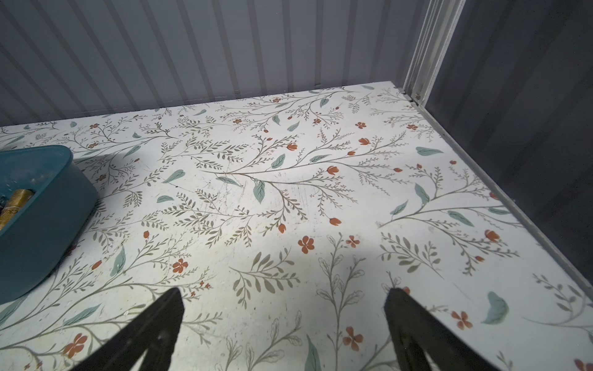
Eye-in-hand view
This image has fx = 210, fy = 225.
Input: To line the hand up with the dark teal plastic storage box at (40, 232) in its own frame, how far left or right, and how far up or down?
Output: Left 0.237 meters / down 0.041 meters.
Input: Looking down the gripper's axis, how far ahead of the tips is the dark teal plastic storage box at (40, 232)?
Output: 0.092 meters.
